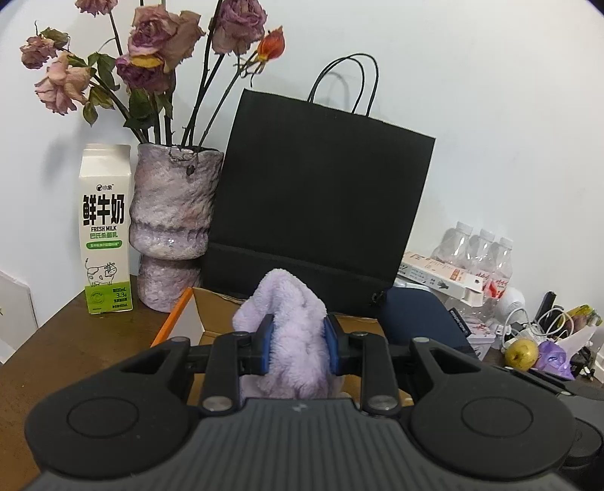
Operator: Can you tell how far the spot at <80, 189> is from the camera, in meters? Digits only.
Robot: 0.26
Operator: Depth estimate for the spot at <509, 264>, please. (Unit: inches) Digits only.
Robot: 18
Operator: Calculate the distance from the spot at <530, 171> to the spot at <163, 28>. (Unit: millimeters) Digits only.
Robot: 676
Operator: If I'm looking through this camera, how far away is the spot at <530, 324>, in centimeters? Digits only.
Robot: 50
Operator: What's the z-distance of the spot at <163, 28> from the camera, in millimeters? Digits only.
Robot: 175
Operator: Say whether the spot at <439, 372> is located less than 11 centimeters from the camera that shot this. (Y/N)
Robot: Y
